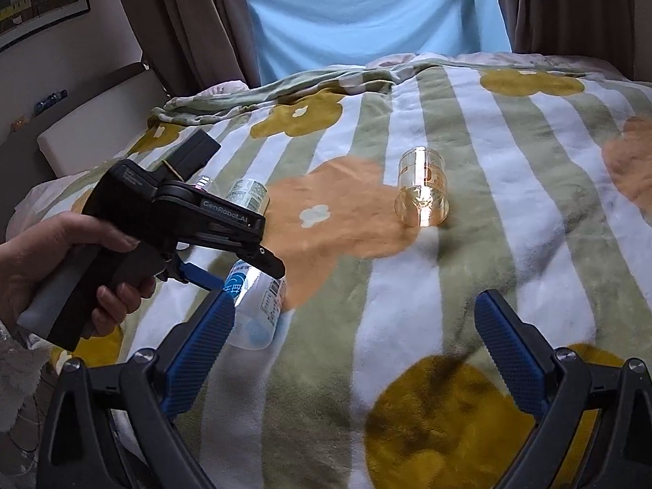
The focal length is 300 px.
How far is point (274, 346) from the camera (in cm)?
24.2
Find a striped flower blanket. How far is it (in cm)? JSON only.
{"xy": [520, 180], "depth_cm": 33.8}
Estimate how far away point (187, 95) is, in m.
1.127
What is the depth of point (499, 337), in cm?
8.8
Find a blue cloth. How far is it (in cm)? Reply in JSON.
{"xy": [370, 6], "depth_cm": 98.3}
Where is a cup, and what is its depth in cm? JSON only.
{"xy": [421, 189], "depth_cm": 30.3}
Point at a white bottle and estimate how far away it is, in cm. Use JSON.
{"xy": [255, 305], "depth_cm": 23.3}
